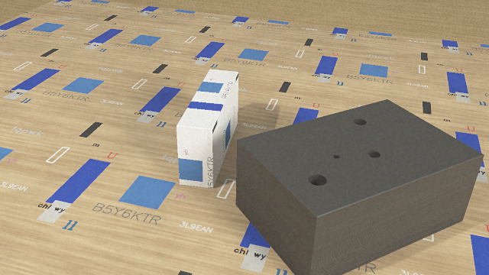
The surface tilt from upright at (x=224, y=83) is 90°.
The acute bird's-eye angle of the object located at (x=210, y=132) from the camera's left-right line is 80°.
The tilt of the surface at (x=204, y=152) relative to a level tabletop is 90°.
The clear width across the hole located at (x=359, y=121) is 1.2 cm.
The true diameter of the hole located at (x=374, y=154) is 1.1 cm.
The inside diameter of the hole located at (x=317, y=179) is 1.5 cm.
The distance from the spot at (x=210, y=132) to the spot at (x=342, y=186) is 13.8 cm.
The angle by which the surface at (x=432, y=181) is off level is 90°.
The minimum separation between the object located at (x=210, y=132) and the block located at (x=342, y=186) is 3.3 cm.
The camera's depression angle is 31°.
